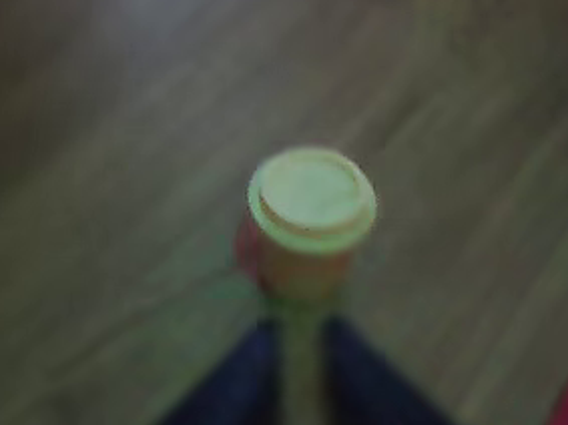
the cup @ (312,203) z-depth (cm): 25.6
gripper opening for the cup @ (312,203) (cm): 3.4
